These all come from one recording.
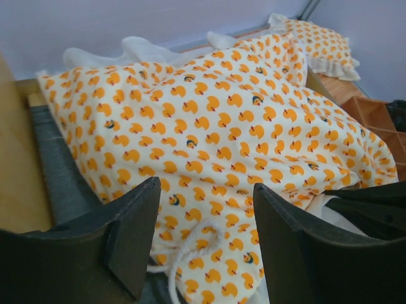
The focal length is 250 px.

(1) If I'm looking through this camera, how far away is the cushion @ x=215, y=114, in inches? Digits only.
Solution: 10.5
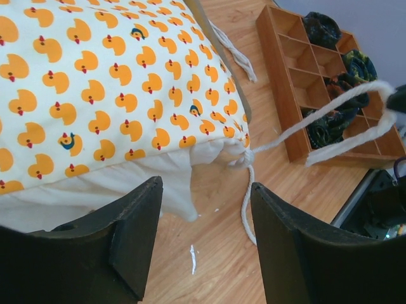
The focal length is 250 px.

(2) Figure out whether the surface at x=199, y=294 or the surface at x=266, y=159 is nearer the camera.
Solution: surface at x=199, y=294
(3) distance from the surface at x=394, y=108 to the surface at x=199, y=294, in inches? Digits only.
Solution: 10.7
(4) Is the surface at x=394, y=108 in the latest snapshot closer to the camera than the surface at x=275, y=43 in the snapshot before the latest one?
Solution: yes
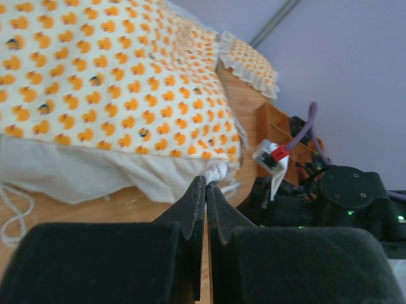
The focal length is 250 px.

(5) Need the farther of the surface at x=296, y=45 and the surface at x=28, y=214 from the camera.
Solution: surface at x=296, y=45
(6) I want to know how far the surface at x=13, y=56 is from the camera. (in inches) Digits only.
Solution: 10.0
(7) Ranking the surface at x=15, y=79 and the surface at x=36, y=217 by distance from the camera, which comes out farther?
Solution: surface at x=36, y=217
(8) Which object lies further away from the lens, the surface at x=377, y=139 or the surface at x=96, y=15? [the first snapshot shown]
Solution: surface at x=96, y=15
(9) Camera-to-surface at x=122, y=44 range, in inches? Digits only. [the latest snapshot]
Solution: 11.6
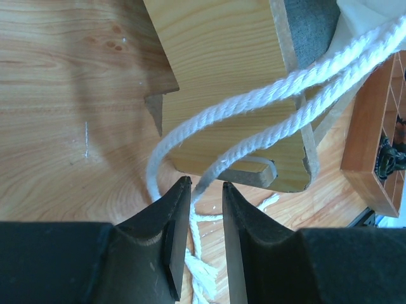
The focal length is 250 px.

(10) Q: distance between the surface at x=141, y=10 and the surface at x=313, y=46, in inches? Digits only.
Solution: 4.9
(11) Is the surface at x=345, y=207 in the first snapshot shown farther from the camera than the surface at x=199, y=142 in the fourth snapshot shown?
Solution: yes
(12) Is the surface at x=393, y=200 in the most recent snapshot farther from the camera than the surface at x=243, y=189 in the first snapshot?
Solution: yes
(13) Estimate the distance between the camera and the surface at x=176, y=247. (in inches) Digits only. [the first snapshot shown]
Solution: 10.1
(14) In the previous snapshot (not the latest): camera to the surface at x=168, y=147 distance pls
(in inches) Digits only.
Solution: 12.0
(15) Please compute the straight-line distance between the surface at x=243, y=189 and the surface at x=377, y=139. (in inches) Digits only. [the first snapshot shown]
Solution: 8.4
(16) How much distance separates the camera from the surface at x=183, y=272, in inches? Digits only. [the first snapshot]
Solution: 10.1
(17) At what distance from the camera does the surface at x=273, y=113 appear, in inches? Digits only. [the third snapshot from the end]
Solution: 18.1
